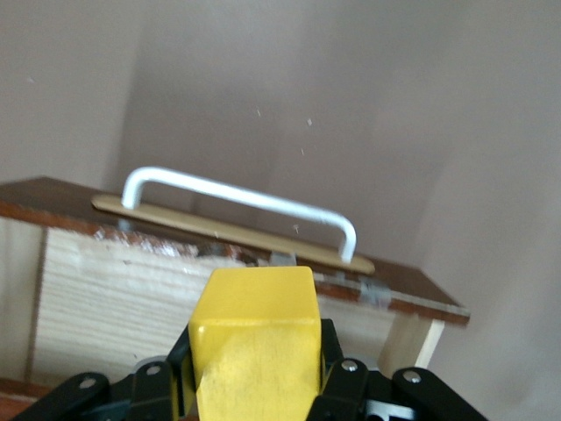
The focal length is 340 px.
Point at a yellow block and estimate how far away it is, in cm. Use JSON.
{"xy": [254, 324], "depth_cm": 12.7}
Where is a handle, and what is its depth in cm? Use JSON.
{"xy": [145, 174], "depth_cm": 22.8}
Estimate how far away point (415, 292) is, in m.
0.238
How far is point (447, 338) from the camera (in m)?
0.445
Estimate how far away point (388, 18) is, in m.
0.341
